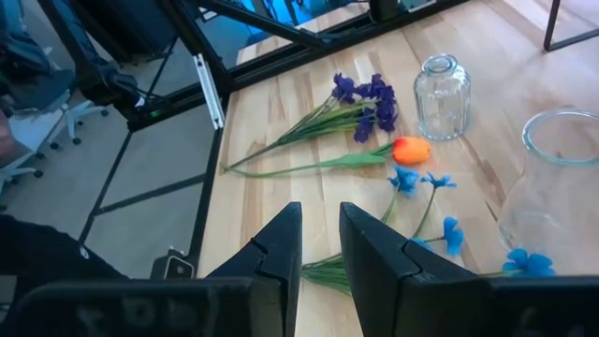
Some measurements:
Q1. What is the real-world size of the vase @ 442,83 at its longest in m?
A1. 0.101 m

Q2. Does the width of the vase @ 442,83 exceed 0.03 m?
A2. yep

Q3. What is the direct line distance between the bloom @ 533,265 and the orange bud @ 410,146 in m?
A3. 0.166 m

